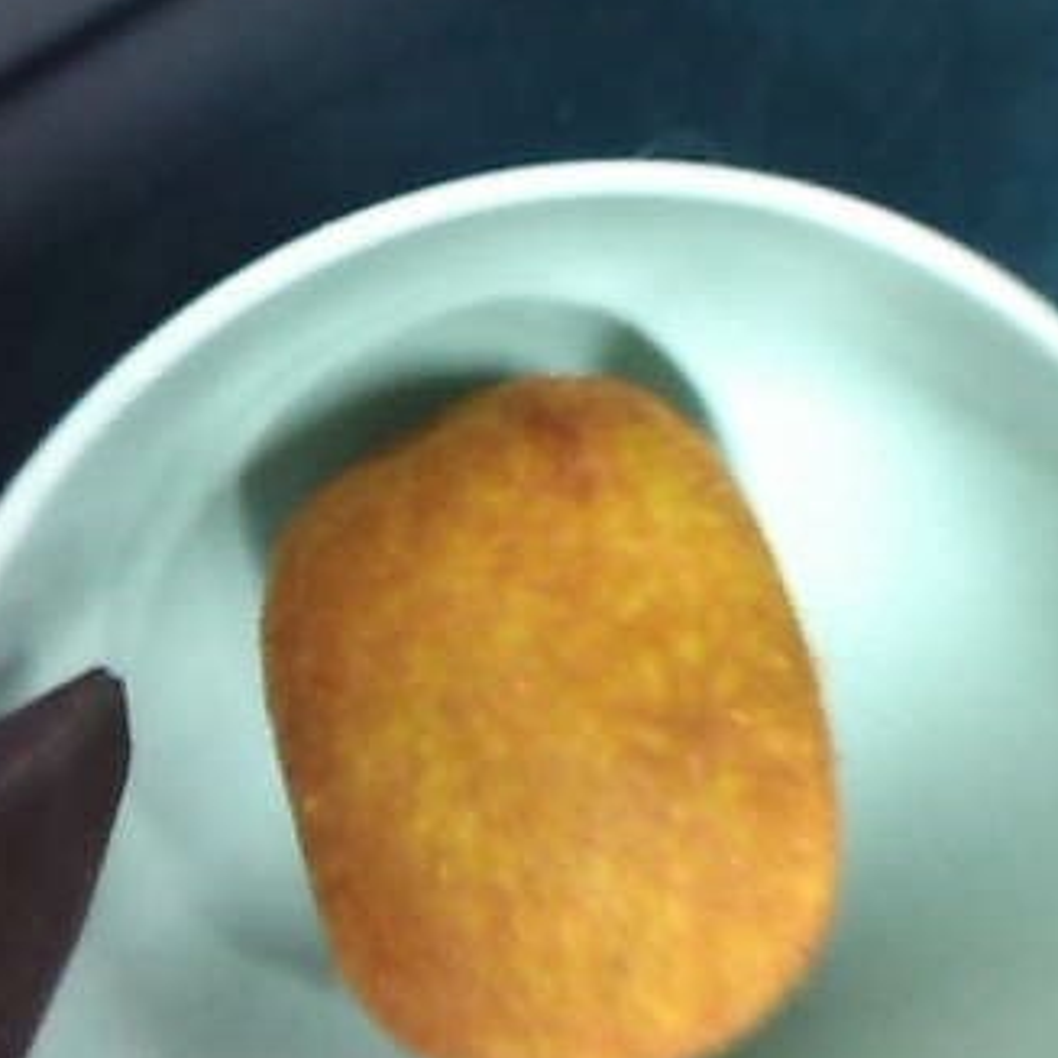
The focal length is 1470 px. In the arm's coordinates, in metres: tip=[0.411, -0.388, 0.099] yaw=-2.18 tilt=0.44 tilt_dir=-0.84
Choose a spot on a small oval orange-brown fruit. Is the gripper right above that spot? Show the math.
Small oval orange-brown fruit: at (551, 736)
Where the gripper would land: (671, 675)
Offset right in the picture ≈ -0.012 m
Offset up in the picture ≈ -0.004 m
Picture right, in the arm's axes = (cos(yaw), sin(yaw)) = (cos(-2.18), sin(-2.18)) = (-0.572, -0.820)
Picture up, in the arm's axes = (-sin(yaw), cos(yaw)) = (0.820, -0.572)
Move = offset right × picture right + offset up × picture up = -0.012 × (-0.572, -0.820) + (-0.004) × (0.820, -0.572) = (0.004, 0.012) m
Target = tip + move = (0.411, -0.388) + (0.004, 0.012) = (0.415, -0.376) m
Distance to move = √(0.004² + 0.012²) = 0.013 m
Lined up (within 0.02 m)? 0.013 < 0.02, so yes
